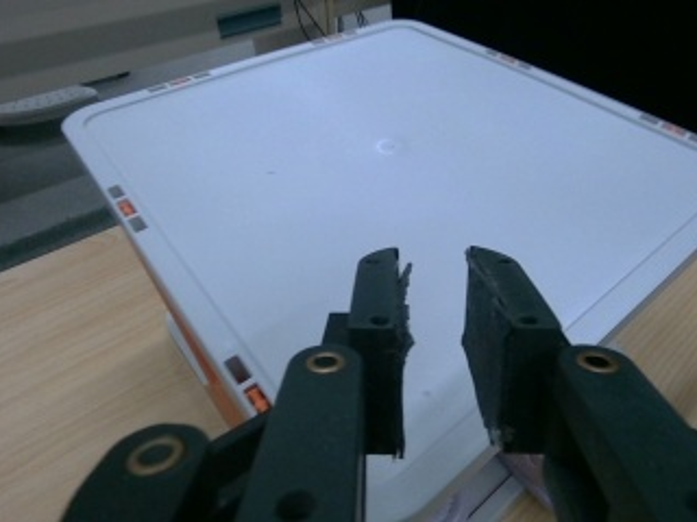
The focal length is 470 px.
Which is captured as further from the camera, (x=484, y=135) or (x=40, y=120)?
(x=40, y=120)

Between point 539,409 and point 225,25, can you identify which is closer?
point 539,409

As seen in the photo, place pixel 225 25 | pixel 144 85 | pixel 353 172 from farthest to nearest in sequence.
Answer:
pixel 144 85 > pixel 225 25 > pixel 353 172

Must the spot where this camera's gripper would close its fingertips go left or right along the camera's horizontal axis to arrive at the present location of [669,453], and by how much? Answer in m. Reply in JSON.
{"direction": "right", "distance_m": 0.017}

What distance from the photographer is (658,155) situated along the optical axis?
0.212m

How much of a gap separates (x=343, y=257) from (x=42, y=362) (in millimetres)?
289

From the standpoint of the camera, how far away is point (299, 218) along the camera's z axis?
189mm

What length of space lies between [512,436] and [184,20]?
5.050 feet

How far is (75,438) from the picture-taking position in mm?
310

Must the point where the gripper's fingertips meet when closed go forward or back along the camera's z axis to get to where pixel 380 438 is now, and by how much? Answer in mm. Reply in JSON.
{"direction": "back", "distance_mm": 31}

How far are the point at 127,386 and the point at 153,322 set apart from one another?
0.177 feet

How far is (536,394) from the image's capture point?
0.252 feet

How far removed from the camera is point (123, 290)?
0.399 metres

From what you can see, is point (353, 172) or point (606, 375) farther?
point (353, 172)

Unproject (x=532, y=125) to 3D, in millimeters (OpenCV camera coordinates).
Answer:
(94, -70, 234)

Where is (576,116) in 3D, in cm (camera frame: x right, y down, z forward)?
(12.0, -7.6, 24.0)

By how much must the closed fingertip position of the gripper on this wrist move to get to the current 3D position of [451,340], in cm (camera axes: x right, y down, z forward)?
(1.4, 1.7, 3.4)

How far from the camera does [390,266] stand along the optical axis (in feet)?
0.315

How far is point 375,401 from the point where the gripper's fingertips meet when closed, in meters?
0.039

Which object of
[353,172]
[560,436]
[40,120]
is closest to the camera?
[560,436]

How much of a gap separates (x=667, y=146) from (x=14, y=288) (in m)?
0.472

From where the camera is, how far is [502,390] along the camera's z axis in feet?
0.256

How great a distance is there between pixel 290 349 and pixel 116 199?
0.341ft

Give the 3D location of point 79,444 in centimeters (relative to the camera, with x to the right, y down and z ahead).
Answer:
(-16.7, 11.5, 30.7)

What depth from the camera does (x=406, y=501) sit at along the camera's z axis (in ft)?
0.370

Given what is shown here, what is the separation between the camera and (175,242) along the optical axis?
0.182 m

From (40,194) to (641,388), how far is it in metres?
1.739
